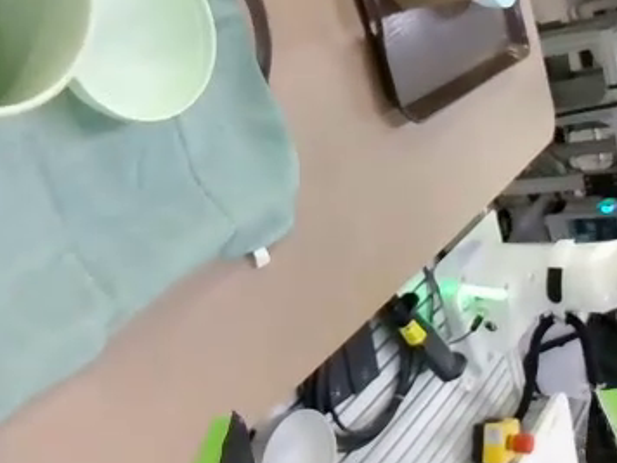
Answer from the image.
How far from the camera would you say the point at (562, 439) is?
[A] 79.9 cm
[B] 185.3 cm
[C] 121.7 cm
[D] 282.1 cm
C
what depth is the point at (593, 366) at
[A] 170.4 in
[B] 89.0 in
B
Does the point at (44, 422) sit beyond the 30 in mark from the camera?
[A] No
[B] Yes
A
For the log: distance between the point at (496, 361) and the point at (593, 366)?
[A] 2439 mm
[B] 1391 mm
B
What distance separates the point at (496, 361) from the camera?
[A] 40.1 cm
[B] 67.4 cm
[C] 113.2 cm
C
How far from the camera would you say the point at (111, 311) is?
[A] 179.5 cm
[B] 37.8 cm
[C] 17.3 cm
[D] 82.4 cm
B
